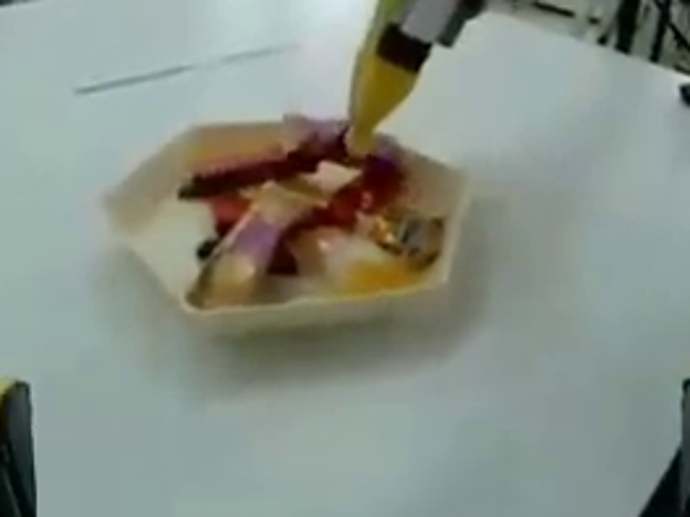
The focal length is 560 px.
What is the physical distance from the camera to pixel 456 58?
26.10 inches

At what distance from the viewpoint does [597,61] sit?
712 millimetres

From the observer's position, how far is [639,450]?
0.704 ft

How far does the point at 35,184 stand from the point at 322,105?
272 millimetres

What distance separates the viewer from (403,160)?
36.9 centimetres

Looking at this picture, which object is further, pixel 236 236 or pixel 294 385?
pixel 236 236

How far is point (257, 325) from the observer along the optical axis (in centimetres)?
24.7

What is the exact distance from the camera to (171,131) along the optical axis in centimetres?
44.5

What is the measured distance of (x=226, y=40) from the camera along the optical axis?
671 millimetres

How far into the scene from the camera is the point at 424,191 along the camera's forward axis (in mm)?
359

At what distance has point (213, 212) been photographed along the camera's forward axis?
0.318 meters

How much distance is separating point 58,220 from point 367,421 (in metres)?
0.238

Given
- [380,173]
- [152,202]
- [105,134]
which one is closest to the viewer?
[152,202]

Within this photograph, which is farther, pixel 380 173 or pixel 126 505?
pixel 380 173

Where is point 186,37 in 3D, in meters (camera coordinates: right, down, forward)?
(-0.215, -0.289, 0.677)

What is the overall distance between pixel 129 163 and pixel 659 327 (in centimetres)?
38.0

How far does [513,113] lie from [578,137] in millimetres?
72

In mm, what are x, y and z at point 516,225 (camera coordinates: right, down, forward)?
(115, -20, 360)

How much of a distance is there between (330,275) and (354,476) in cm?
10.8

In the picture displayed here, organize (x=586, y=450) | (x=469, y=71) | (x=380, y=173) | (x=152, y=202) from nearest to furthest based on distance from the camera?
(x=586, y=450)
(x=152, y=202)
(x=380, y=173)
(x=469, y=71)

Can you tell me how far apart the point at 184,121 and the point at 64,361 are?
284 millimetres

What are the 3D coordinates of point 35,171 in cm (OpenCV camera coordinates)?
(-24.0, -5.8, 37.7)

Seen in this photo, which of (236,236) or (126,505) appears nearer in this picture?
(126,505)
